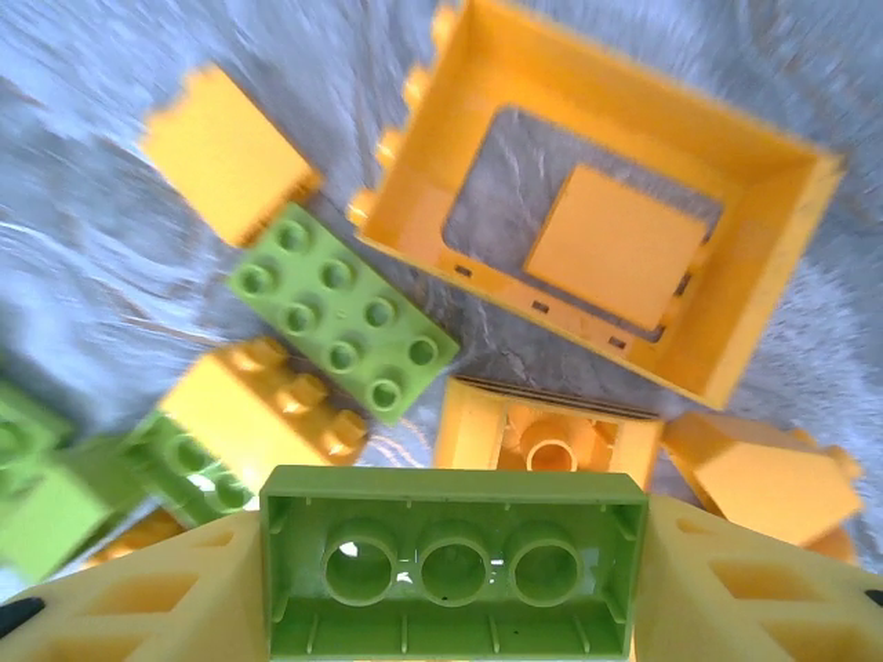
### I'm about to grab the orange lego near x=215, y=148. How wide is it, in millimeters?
The orange lego near x=215, y=148: about 40 millimeters.

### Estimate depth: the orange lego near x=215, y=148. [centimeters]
14 centimeters.

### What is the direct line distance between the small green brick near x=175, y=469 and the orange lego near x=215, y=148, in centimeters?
It comes to 9 centimeters.

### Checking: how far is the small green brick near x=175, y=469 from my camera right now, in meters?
Approximately 0.16 meters.

